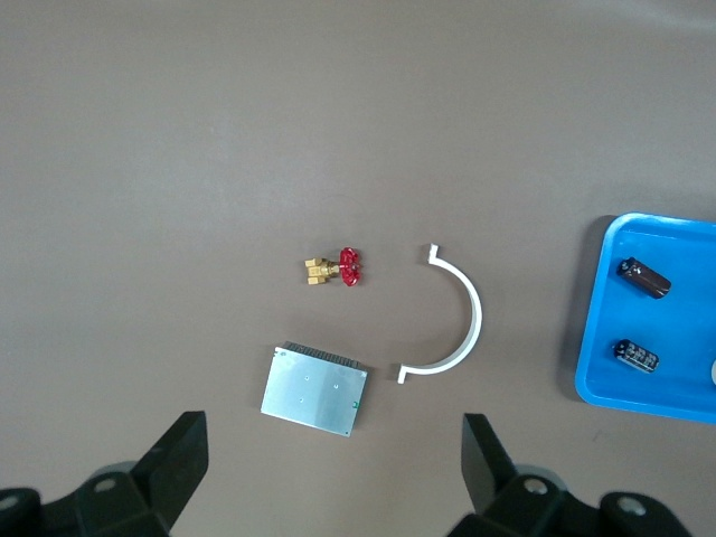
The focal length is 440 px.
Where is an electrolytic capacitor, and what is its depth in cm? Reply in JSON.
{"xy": [632, 269], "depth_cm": 56.8}
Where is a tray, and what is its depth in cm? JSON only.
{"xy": [675, 324], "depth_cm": 59.6}
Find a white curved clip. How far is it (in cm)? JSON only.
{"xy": [441, 366], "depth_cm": 59.8}
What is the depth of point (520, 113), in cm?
57.9
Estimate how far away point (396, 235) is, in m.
0.606
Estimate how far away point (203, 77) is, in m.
0.596
